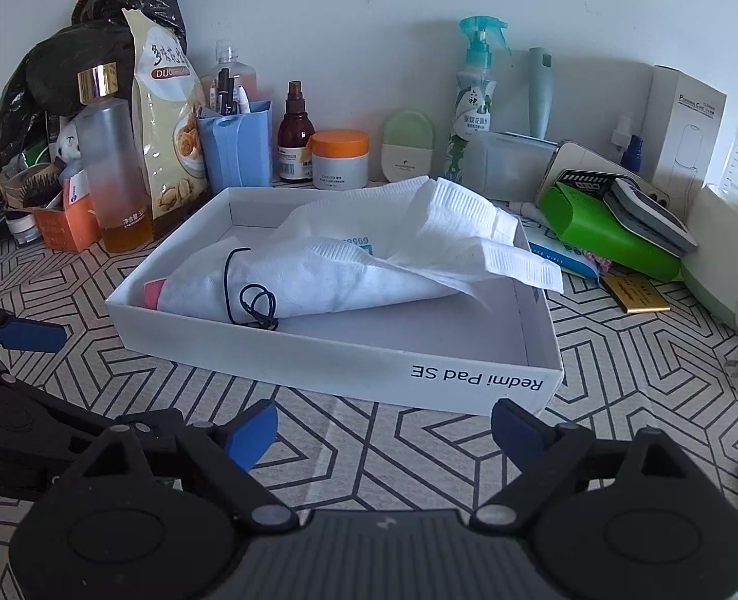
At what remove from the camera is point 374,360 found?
0.603 feet

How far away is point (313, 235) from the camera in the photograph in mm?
226

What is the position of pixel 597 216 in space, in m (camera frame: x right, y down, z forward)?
(0.197, -0.075, 0.285)

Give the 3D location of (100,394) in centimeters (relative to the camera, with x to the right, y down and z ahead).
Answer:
(-17.1, 5.8, 19.5)

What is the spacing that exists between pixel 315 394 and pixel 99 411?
138 millimetres

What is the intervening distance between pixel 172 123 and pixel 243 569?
0.364 m

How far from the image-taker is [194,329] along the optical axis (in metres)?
0.196

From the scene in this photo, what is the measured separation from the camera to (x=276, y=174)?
1.470ft

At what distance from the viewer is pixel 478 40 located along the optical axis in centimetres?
32.1

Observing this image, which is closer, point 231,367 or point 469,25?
point 231,367

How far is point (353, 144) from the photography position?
1.303 feet

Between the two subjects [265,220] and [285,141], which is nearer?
[265,220]

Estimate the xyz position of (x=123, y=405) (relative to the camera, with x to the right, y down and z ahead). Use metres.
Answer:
(-0.149, 0.062, 0.191)

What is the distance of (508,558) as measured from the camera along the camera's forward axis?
0.043m

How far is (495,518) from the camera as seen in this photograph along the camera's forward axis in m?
0.052

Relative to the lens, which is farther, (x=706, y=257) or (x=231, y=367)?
(x=706, y=257)

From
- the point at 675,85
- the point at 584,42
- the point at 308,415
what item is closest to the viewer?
the point at 308,415

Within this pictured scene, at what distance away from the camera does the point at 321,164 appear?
409mm

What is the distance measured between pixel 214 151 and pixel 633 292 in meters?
0.409

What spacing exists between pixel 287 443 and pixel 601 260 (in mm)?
305

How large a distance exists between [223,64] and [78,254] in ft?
0.883

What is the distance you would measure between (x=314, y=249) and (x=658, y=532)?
0.651ft

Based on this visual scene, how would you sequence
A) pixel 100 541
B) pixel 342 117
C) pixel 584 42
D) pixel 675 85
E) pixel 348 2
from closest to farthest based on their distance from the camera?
pixel 100 541
pixel 675 85
pixel 584 42
pixel 348 2
pixel 342 117
